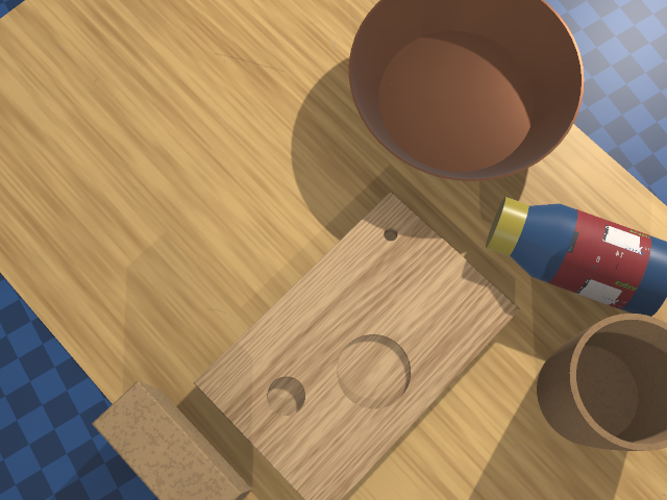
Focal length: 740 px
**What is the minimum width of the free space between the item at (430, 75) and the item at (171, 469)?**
approx. 0.175 metres

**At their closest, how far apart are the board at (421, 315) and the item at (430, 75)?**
approx. 0.019 metres

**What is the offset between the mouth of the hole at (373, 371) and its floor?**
approx. 0.003 metres

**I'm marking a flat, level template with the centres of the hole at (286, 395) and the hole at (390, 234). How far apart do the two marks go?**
approx. 0.106 metres

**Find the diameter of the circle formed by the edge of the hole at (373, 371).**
approx. 0.039 metres

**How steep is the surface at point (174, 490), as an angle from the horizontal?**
approx. 0 deg

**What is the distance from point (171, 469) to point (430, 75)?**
approx. 0.269 metres

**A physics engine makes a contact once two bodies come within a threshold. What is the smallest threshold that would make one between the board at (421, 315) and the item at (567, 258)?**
approx. 0.012 metres

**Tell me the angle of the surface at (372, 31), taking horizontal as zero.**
approx. 64 deg

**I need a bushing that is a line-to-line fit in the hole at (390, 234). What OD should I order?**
approx. 0.008 metres

